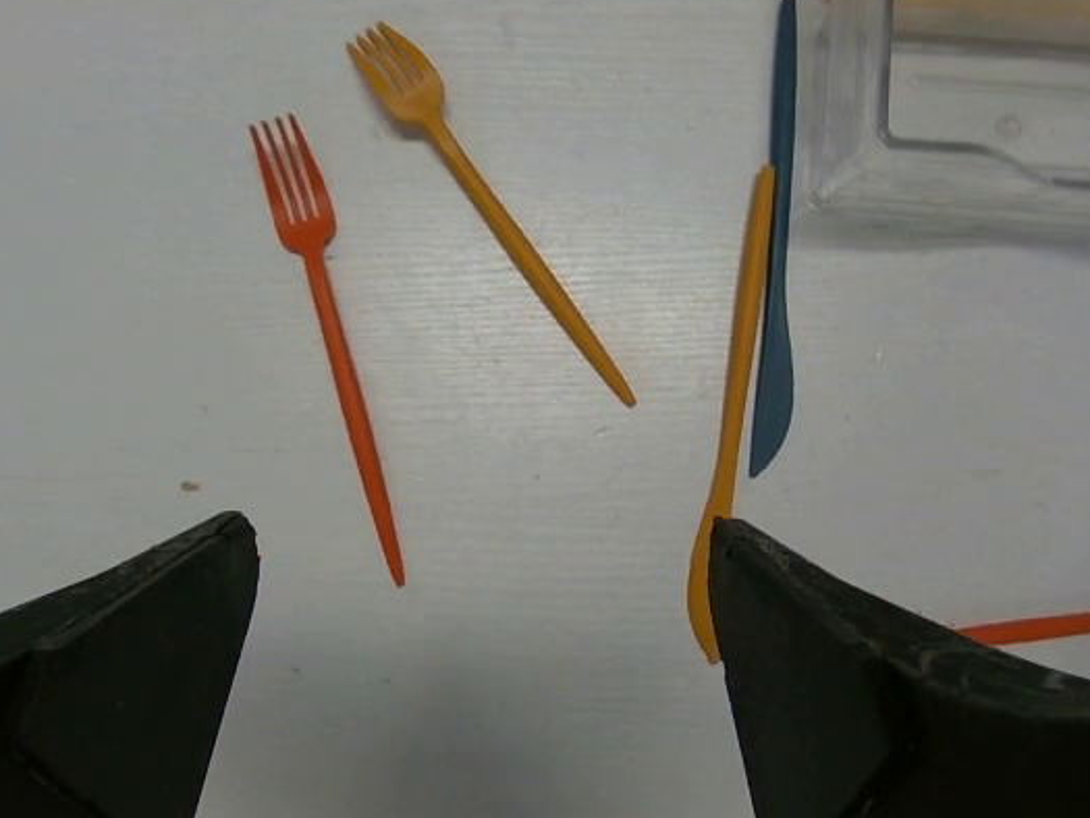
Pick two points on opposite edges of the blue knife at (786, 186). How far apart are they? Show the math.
Actual span ≈ 17.1 cm
Edge pixels: (769, 463), (797, 25)
Span in the image = √((797 - 769)² + (463 - 25)²) = 439 px
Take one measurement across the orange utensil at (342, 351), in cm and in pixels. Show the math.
Actual span ≈ 17.9 cm
Edge pixels: (276, 118), (404, 568)
Span in the image = √((404 - 276)² + (568 - 118)²) = 468 px
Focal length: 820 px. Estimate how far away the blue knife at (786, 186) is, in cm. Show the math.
Distance = focal length · actual span / span in the image = 820 · 17.1 / 439 = 31.9 cm
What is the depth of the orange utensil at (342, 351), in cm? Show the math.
Distance = focal length · actual span / span in the image = 820 · 17.9 / 468 = 31.4 cm
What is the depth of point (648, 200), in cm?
31.4
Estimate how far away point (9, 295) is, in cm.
31.0
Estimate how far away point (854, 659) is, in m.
0.085
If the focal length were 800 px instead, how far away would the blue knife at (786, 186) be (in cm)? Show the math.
Distance = focal length · actual span / span in the image = 800 · 17.1 / 439 = 31.2 cm
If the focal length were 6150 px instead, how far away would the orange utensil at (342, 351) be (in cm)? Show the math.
Distance = focal length · actual span / span in the image = 6150 · 17.9 / 468 = 235.2 cm
